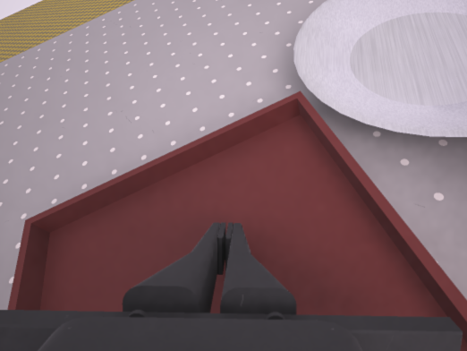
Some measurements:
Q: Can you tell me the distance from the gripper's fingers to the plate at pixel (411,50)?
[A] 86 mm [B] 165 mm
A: B
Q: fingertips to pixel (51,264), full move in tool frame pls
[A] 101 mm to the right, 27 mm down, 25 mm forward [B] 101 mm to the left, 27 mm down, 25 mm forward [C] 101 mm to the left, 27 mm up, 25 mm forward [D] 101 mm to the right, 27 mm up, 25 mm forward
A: B
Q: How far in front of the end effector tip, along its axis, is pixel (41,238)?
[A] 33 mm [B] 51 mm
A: A
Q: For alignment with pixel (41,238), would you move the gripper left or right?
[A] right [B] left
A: B
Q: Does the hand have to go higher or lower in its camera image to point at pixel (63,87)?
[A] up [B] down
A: A
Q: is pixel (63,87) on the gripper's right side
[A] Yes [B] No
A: B
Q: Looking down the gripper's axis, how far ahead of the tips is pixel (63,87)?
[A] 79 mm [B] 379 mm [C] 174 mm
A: C
